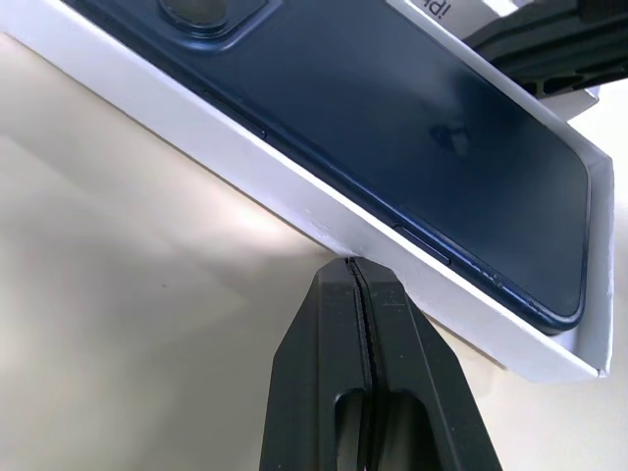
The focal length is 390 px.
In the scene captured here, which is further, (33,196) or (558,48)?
(558,48)

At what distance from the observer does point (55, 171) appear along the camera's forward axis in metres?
0.090

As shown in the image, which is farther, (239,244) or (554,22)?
(554,22)

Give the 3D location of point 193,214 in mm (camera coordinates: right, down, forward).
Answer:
(-31, -6, 99)

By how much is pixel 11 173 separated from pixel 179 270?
1.70 inches

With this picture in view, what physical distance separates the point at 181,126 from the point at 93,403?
6.3cm

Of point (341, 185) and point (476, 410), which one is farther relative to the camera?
point (341, 185)

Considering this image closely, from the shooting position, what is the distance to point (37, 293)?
80 mm

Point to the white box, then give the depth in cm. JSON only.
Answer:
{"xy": [293, 201], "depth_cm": 9.2}

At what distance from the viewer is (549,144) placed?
13.9cm

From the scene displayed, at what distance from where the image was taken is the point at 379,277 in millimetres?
79

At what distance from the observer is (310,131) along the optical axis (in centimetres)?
9.2

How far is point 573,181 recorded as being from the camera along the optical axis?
0.136m

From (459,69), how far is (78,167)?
12.4 cm

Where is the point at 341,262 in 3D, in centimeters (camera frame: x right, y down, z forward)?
(0.6, 0.6, 8.9)

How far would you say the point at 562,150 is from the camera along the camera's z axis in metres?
0.141

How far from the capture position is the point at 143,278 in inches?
3.51

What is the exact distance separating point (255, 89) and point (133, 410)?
0.075 m
